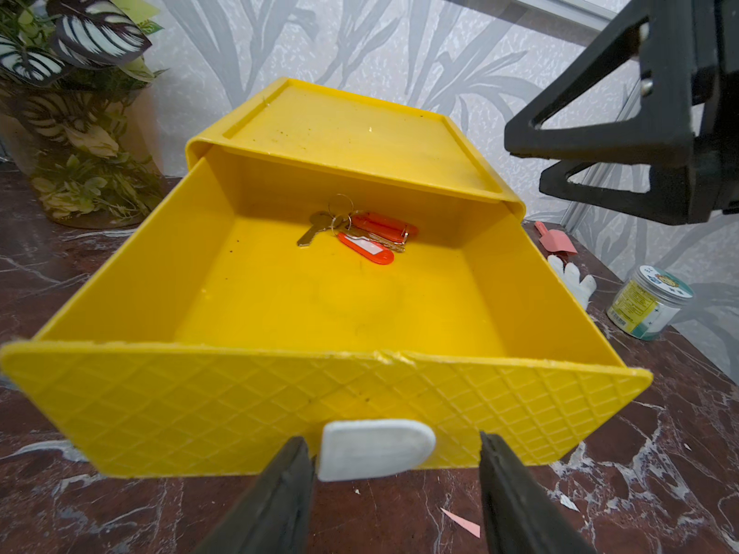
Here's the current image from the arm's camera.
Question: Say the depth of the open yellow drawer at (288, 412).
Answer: I'd say 94 mm.

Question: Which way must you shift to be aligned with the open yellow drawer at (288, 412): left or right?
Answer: I'd say left.

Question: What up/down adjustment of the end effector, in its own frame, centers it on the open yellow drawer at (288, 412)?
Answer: Target offset 11 mm up.

